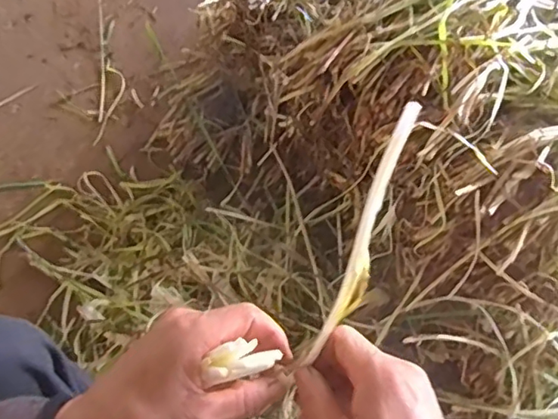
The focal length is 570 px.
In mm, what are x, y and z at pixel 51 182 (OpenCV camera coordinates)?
(-377, -45, 940)

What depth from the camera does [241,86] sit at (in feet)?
2.91

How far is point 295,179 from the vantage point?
875 mm

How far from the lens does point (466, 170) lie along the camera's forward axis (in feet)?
2.10

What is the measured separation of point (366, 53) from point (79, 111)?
581 millimetres

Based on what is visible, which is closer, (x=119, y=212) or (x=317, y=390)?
(x=317, y=390)

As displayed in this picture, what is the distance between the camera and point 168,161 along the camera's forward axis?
0.95m

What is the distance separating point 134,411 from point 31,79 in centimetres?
88.3

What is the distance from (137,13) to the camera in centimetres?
110.6

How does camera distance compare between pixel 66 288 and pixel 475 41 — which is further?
pixel 66 288

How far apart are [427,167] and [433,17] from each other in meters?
0.17

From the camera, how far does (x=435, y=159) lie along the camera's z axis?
2.143 feet

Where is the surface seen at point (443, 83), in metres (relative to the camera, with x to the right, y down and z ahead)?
(0.189, -0.145, 0.651)

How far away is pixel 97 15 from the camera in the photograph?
1084 millimetres

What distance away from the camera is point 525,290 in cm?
68.2

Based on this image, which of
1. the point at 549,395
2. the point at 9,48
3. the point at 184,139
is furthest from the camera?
the point at 9,48

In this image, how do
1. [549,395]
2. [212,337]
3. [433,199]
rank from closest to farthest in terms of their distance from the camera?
[212,337] → [433,199] → [549,395]

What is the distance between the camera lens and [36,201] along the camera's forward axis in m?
0.93

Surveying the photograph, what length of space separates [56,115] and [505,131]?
0.76 meters

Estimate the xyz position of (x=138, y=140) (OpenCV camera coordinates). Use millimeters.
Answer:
(-243, -120, 980)

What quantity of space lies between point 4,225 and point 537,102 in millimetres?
796

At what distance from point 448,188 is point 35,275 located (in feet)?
2.08

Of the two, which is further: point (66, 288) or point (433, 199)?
point (66, 288)
